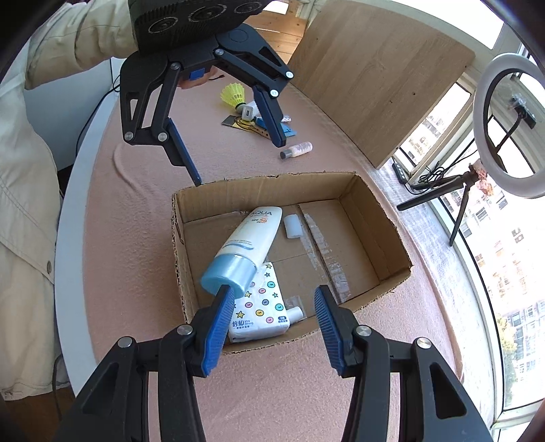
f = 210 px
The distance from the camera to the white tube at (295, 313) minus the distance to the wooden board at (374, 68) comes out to -0.14 m.
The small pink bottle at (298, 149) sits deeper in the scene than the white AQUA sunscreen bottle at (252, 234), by 0.16 m.
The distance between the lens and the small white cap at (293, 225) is 0.27 m.
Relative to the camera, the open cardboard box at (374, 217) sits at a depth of 0.27 m.
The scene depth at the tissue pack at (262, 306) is 0.18 m.
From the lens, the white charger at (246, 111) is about 0.38 m away.
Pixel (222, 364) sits 0.18 m from the camera.
